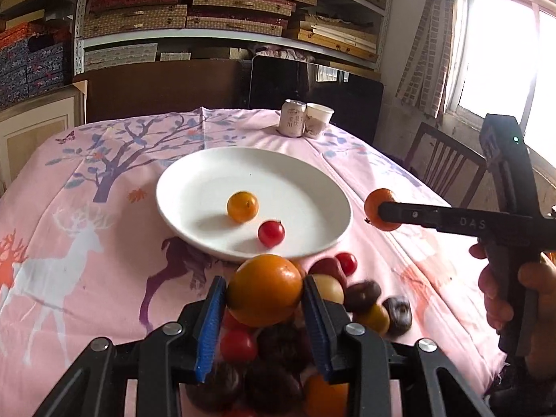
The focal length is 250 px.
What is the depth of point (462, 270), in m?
0.286
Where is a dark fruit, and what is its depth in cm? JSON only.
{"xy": [220, 389], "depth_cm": 13.4}
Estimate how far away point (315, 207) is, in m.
0.352
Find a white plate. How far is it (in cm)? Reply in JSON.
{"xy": [294, 194], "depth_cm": 37.1}
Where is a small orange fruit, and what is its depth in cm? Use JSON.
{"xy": [265, 290], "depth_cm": 11.0}
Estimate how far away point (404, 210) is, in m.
0.186
